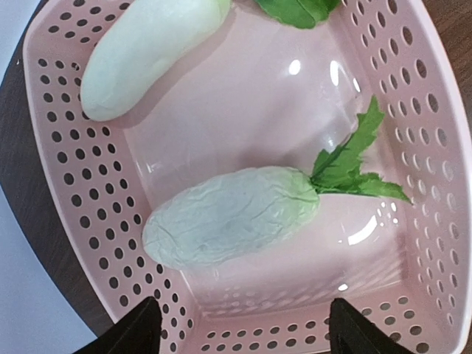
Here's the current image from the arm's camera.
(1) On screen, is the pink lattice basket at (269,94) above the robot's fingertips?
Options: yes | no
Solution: yes
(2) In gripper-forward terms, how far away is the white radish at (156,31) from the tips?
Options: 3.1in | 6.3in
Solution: 3.1in
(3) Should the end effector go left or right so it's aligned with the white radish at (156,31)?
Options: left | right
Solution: left
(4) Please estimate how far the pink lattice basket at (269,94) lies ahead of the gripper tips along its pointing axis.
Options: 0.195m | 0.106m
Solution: 0.106m
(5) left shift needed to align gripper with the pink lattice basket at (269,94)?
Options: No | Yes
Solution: No
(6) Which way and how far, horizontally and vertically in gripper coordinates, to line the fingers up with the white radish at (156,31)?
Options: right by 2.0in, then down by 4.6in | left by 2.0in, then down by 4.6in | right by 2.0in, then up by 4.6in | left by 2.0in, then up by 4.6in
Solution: left by 2.0in, then up by 4.6in
